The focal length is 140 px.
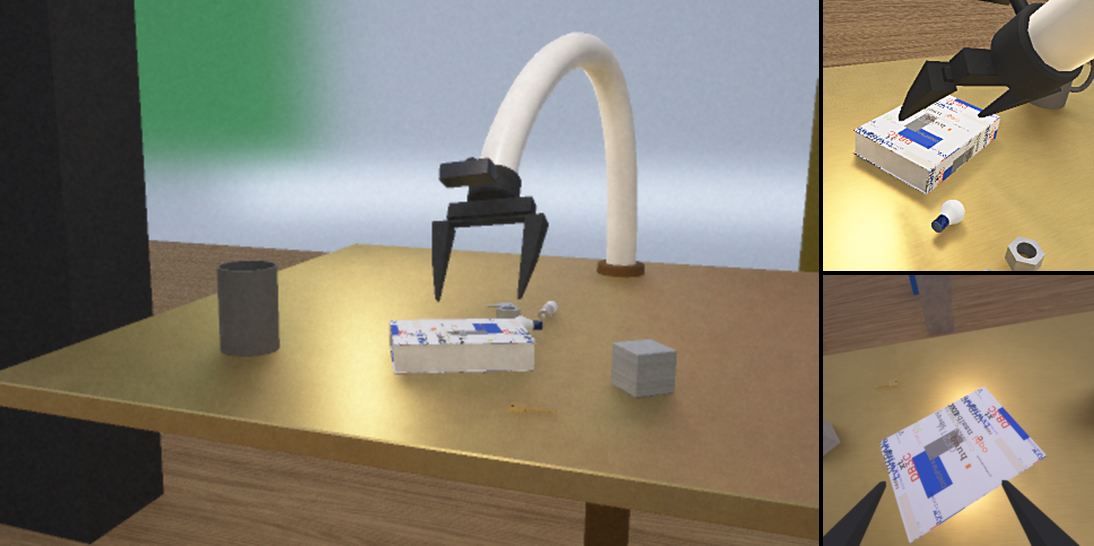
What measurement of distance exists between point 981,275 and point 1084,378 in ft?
8.426

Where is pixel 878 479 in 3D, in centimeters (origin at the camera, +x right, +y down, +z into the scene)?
(-11.8, 10.0, 19.5)

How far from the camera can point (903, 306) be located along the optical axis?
1.824 m

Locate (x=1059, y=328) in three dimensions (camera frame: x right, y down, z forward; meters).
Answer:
(0.206, -0.172, 0.332)

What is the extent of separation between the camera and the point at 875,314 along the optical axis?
69.82 inches

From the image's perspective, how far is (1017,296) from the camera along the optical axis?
1.748 meters

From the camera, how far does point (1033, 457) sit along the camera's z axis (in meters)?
0.174

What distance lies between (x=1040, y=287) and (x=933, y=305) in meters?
1.363

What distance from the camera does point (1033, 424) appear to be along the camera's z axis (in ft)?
0.758

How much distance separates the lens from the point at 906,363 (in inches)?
11.95

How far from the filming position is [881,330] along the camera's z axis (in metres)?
1.597

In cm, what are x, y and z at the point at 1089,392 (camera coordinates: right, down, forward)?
(20.1, -2.8, 25.5)

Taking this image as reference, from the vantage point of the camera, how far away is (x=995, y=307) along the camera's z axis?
5.476 ft

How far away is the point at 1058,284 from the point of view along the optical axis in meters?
1.805

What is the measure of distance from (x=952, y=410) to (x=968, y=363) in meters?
0.133

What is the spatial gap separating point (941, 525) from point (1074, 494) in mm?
162

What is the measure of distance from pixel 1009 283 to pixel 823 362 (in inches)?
92.99
